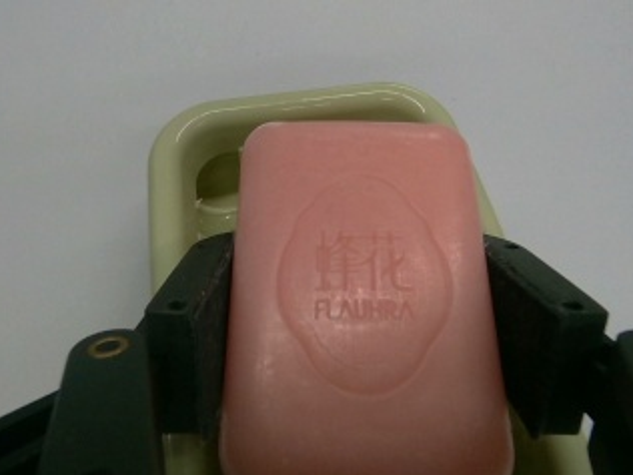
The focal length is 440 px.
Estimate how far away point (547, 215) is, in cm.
14.6
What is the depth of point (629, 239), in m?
0.143
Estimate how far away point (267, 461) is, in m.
0.070
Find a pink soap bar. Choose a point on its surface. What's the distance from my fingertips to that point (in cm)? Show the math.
Where the fingertips would meet: at (343, 269), depth ≈ 11.4 cm
Pink soap bar: at (363, 389), depth ≈ 7.3 cm
Ahead = object depth − fingertip depth = 7.3 − 11.4 = -4.1 cm
Right of the fingertips ≈ 0.0 cm
Down from the fingertips ≈ 1.8 cm
Total distance = √(ahead² + right² + down²) = √((-4.1)² + 0.0² + 1.8²) = 4.5 cm
